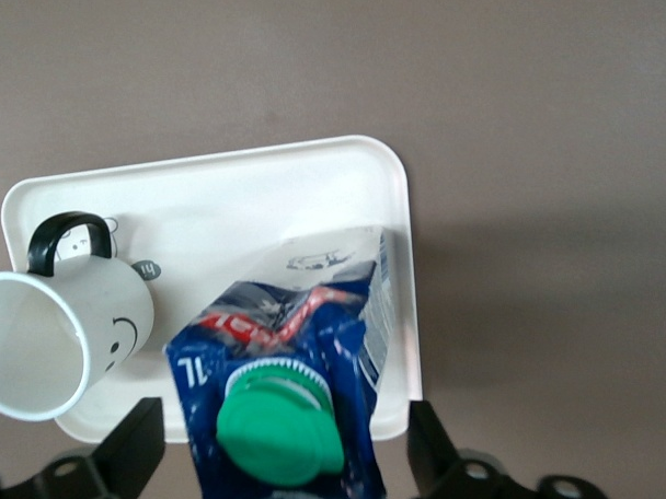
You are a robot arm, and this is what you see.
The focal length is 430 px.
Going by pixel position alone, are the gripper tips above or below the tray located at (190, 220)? below
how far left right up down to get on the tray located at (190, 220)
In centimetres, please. left by 8.2, up by 7.0
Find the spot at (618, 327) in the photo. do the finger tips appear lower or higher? lower
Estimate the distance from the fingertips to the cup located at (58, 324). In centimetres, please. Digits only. 23.7
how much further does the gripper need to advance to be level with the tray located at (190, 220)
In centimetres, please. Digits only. 15.7
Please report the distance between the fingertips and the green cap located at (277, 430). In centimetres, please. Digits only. 5.6
